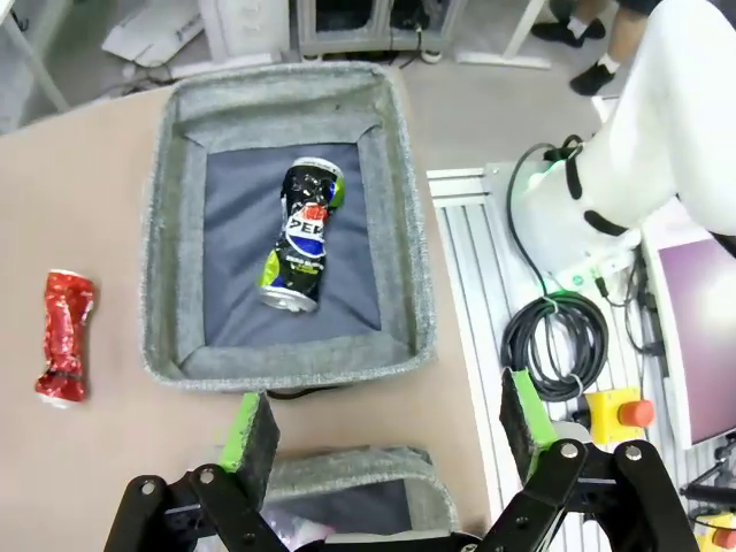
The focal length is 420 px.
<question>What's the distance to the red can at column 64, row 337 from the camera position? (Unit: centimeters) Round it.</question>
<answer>It's 31 cm away.</answer>
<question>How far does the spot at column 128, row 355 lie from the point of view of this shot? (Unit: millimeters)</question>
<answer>347 mm from the camera.</answer>
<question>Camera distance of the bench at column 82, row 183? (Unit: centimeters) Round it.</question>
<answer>Maybe 39 cm.</answer>
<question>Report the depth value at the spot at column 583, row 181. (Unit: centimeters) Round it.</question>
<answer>41 cm or so.</answer>
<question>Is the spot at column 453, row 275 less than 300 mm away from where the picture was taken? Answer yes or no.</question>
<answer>no</answer>
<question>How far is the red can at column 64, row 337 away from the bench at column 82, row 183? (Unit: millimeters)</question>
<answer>Just about 189 mm.</answer>
